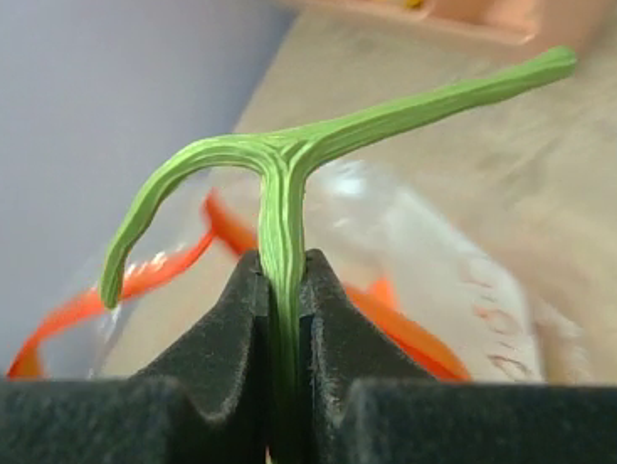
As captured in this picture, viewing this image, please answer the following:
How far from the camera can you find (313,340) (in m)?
0.10

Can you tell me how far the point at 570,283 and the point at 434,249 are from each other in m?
0.07

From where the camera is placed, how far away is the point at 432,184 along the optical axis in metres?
0.41

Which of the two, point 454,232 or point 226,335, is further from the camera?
point 454,232

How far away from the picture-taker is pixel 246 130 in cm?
58.2

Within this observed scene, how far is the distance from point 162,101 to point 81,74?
7.6 cm

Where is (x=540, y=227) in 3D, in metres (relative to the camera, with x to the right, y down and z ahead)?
(0.120, -0.002, 0.346)

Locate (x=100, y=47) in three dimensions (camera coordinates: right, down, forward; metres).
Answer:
(-0.177, -0.156, 0.547)

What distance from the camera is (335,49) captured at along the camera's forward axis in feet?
1.72

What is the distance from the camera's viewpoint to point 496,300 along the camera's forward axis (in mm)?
310

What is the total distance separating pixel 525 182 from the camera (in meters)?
0.36

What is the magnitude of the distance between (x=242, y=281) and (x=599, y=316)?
242mm

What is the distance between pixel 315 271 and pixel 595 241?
0.24 m

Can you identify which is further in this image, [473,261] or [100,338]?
[100,338]

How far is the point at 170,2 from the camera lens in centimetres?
56.3

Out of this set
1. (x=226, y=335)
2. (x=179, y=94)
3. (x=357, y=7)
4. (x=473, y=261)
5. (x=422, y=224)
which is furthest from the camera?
(x=179, y=94)

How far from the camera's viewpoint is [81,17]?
53.0 centimetres

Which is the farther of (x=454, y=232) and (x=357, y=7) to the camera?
(x=357, y=7)

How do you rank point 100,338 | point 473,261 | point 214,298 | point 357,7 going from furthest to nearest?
point 100,338 → point 214,298 → point 357,7 → point 473,261

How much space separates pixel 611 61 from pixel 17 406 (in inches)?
14.63

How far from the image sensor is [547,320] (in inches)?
12.94

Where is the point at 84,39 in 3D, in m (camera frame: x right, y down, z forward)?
(-0.187, -0.161, 0.538)
